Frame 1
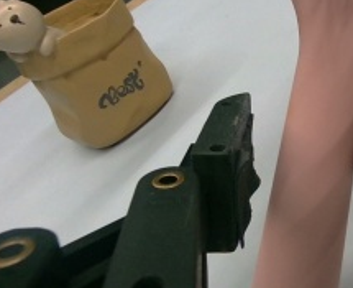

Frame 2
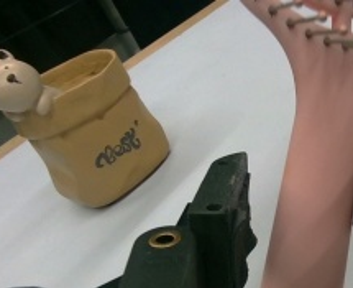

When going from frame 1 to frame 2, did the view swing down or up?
up
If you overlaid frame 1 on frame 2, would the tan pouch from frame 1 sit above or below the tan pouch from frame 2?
above
